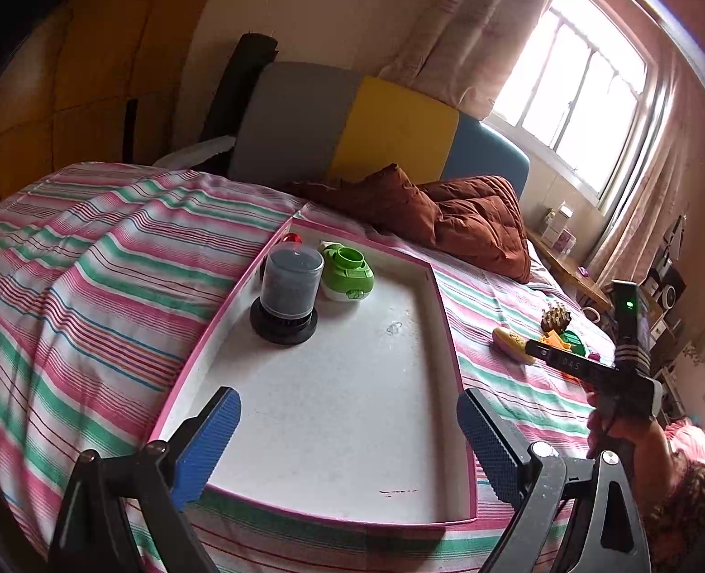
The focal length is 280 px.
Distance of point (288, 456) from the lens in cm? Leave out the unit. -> 14.2
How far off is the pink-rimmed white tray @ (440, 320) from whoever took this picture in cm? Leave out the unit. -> 26.9
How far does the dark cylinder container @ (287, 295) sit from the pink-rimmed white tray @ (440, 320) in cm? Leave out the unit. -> 15.7
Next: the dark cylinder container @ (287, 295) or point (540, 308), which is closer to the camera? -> dark cylinder container @ (287, 295)
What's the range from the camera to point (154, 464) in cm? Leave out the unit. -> 5.1
